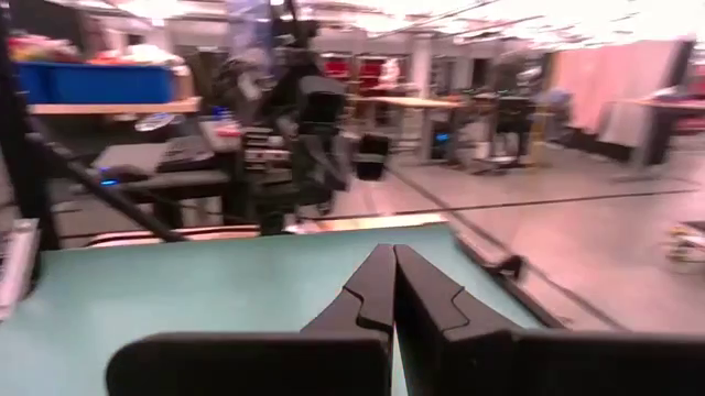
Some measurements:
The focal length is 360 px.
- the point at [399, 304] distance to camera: 8.6 centimeters
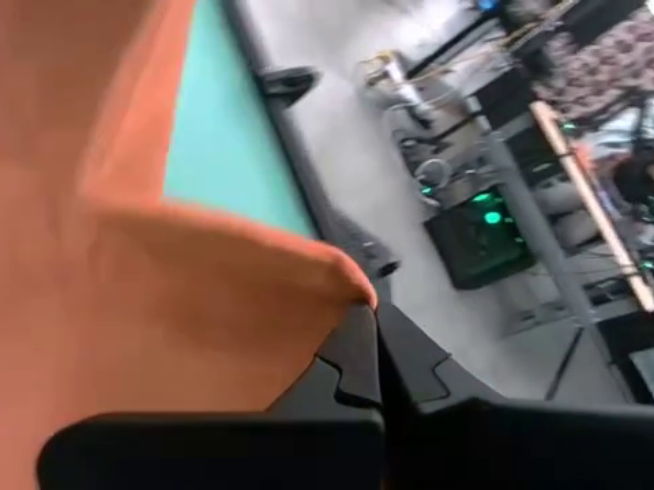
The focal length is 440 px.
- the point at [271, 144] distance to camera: 40.5 centimeters
